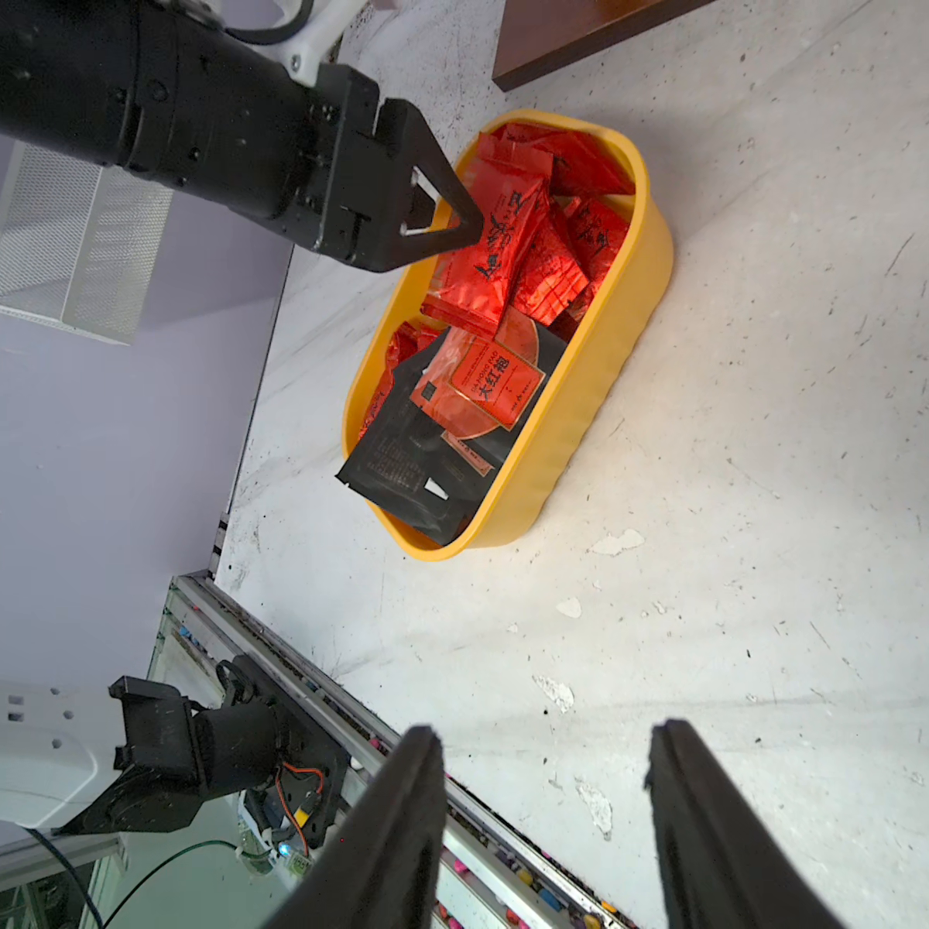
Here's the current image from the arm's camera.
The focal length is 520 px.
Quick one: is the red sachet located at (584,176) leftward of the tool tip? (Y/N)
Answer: N
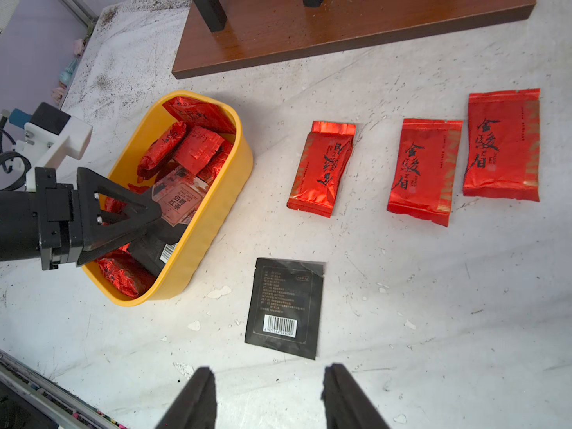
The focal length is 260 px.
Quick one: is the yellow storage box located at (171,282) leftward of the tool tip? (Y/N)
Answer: Y
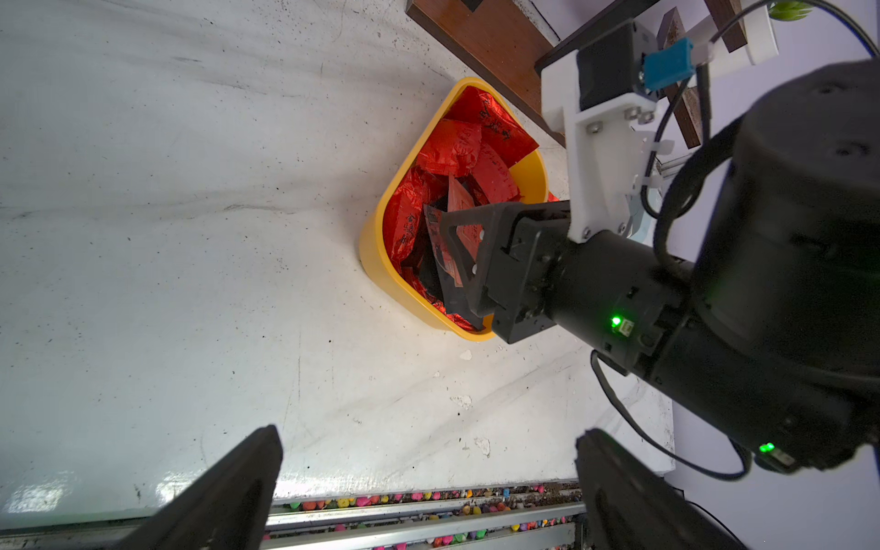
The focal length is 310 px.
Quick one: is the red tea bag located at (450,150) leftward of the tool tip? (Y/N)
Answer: N
